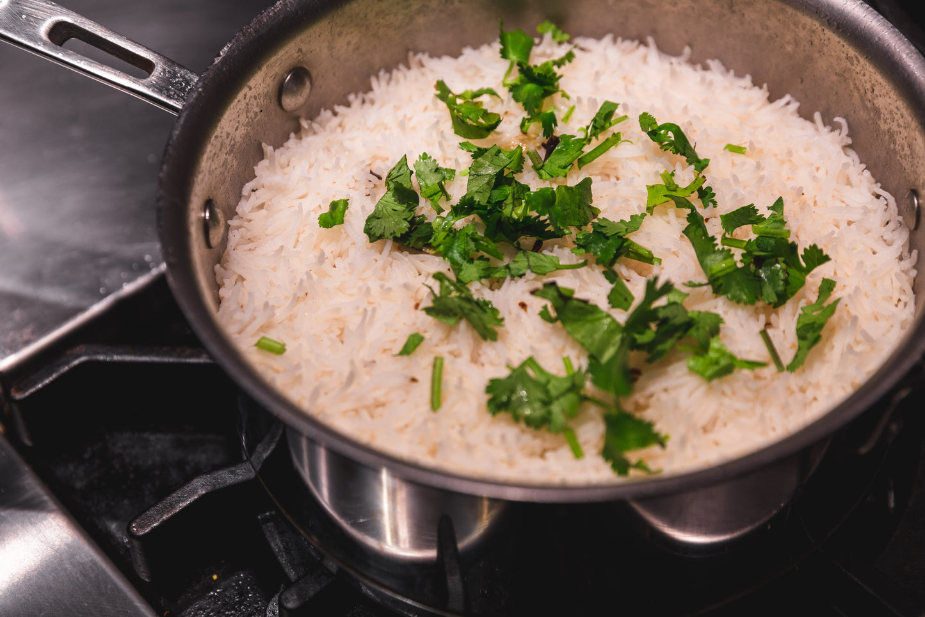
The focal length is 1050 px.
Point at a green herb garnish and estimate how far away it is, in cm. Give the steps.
Location: (813, 323)
Edge pixels: (791, 371), (831, 280)
Apparent span = √((831 − 791)² + (371 − 280)²) = 99 px
True span ≈ 3.4 cm
Depth = focal length × true span / apparent span = 1050 × 3.4 / 99 = 36.1 cm
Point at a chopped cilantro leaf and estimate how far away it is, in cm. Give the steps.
Location: (536, 396)
Edge pixels: (484, 391), (582, 399)
Apparent span = √((582 − 484)² + (399 − 391)²) = 98 px
True span ≈ 3.1 cm
Depth = focal length × true span / apparent span = 1050 × 3.1 / 98 = 33.2 cm
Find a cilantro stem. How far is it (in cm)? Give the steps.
Location: (436, 384)
Edge pixels: (434, 411), (438, 355)
Apparent span = √((438 − 434)² + (411 − 355)²) = 56 px
True span ≈ 1.8 cm
Depth = focal length × true span / apparent span = 1050 × 1.8 / 56 = 33.8 cm
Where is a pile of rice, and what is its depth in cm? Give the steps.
Location: (388, 286)
Edge pixels: (221, 280), (915, 257)
Apparent span = √((915 − 221)² + (280 − 257)²) = 694 px
True span ≈ 25.5 cm
Depth = focal length × true span / apparent span = 1050 × 25.5 / 694 = 38.6 cm
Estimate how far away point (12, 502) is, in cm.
39.8
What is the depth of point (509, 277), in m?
0.379
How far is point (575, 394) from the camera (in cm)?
33.4
